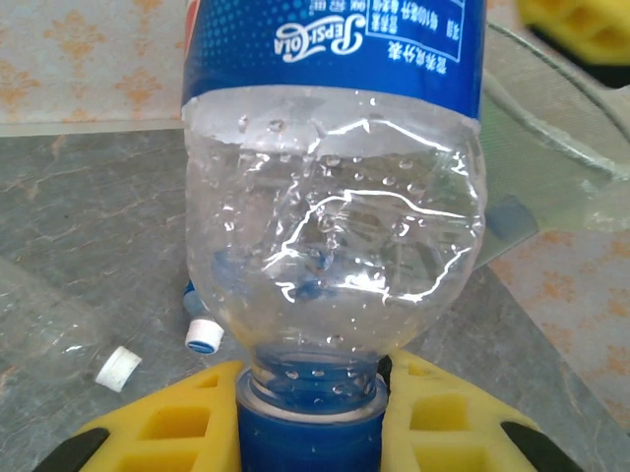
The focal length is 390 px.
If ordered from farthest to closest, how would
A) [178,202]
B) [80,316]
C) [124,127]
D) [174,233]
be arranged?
[124,127] → [178,202] → [174,233] → [80,316]

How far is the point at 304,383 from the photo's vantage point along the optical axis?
63 millimetres

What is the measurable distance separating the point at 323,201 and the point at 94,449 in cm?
5.1

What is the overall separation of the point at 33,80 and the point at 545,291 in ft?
2.62

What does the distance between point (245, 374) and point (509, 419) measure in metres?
0.05

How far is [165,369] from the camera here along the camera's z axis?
1.156ft

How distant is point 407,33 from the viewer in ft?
0.21

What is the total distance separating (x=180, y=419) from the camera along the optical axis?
68mm

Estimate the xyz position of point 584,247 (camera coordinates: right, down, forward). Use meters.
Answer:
(0.427, 0.016, 0.597)

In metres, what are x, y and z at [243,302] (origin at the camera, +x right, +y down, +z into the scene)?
(-0.011, 0.011, 0.067)

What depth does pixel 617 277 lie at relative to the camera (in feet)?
1.88

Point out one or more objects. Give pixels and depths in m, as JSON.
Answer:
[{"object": "raised bottle", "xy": [335, 226], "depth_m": 0.065}]

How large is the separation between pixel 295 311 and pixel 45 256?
0.40 m

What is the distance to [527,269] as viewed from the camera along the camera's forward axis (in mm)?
673

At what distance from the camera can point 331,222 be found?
0.07 meters

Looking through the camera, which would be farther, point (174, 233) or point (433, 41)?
point (174, 233)

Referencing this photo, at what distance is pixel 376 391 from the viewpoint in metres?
0.07

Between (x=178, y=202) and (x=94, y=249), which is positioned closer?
(x=94, y=249)
